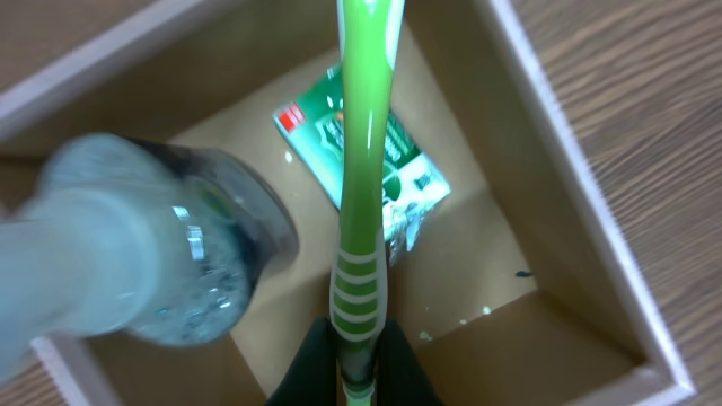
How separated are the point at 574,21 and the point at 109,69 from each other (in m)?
0.23

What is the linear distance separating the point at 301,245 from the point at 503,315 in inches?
4.91

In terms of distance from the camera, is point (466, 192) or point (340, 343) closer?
point (340, 343)

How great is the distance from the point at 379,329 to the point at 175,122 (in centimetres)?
16.6

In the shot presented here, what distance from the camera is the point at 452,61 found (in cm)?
17.5

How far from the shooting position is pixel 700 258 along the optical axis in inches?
8.39

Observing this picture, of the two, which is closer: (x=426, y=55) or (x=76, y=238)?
(x=76, y=238)

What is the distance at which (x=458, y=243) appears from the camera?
0.709 feet

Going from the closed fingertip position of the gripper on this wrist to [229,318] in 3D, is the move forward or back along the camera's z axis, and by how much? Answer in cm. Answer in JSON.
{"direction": "forward", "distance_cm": 3.3}

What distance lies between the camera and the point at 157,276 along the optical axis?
10.6 centimetres

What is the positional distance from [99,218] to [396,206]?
0.12 metres

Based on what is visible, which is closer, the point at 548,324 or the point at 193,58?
the point at 193,58

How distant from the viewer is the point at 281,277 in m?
0.22

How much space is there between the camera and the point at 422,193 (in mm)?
186

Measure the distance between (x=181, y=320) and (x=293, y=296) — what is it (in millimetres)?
107

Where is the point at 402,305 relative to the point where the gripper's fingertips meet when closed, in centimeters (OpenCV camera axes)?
(2.5, 2.7, 12.5)

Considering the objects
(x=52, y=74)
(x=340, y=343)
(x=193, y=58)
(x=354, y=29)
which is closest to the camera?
(x=354, y=29)

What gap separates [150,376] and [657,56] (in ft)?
1.00

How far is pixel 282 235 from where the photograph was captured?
7.85 inches

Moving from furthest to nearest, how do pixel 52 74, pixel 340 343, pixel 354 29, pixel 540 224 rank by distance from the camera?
1. pixel 540 224
2. pixel 52 74
3. pixel 340 343
4. pixel 354 29

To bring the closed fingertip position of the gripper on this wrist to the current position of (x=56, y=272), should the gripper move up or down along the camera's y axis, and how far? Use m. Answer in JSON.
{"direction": "up", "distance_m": 0.017}

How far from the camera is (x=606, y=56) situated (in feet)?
0.67

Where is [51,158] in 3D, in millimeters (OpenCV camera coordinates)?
(-134, -20, 156)

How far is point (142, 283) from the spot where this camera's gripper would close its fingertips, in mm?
63

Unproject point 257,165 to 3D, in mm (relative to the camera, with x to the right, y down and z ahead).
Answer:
(-62, -23, 216)

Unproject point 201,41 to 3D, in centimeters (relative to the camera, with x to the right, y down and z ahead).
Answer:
(-5.9, -6.0, 13.4)

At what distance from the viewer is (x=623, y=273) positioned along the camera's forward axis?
0.12 metres
